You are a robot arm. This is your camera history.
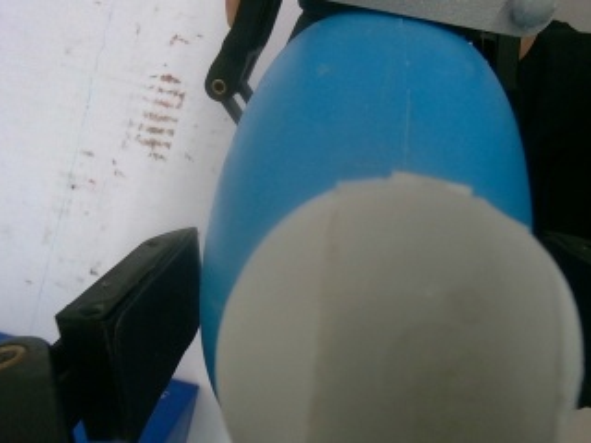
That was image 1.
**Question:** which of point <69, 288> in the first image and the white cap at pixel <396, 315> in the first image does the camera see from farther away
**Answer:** point <69, 288> in the first image

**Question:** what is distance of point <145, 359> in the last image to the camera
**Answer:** 78 mm

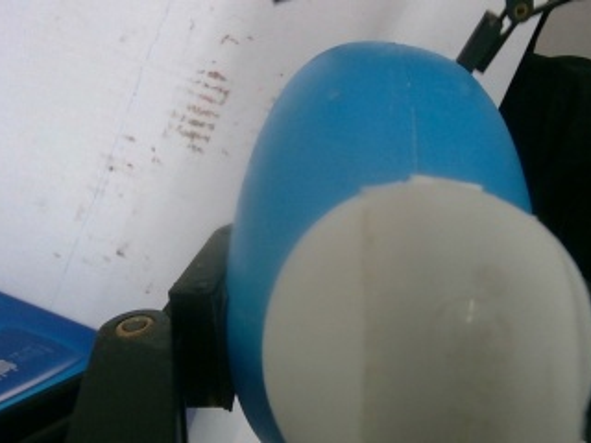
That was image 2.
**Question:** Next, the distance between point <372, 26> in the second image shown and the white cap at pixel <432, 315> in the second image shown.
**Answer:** 347 mm

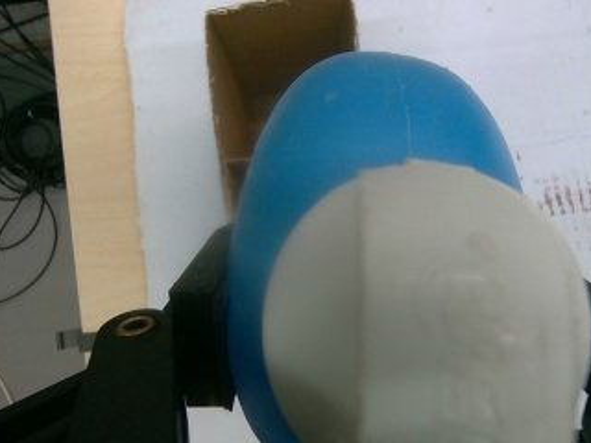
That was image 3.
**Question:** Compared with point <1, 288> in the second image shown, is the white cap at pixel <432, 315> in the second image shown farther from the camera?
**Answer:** no

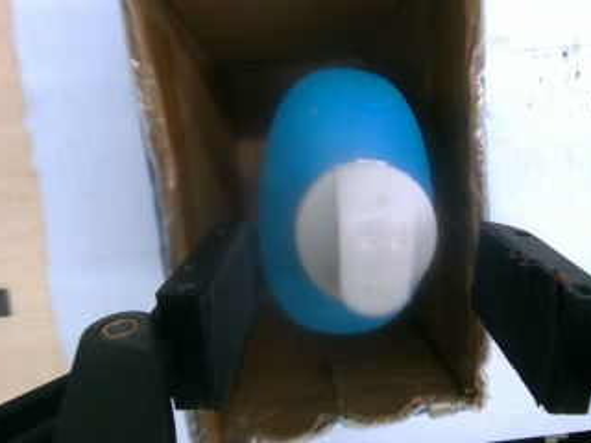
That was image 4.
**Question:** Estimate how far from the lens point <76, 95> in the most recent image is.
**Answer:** 285 mm

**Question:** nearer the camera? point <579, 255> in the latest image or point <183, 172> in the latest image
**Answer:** point <183, 172> in the latest image

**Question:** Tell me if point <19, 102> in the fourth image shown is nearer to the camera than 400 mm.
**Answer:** yes

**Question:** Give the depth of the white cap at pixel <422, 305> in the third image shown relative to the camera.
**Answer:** 54 mm

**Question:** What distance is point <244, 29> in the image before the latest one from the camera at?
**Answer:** 293 mm

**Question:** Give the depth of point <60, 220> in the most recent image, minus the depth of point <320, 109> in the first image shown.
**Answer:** 223 mm

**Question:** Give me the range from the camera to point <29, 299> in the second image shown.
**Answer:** 386 mm

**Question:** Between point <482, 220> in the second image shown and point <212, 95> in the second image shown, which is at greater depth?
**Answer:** point <212, 95> in the second image shown

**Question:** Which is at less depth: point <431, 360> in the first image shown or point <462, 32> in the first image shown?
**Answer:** point <431, 360> in the first image shown

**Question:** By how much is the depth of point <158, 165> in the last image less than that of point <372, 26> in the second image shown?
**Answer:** 228 mm

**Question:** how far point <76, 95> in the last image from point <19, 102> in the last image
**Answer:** 43 mm

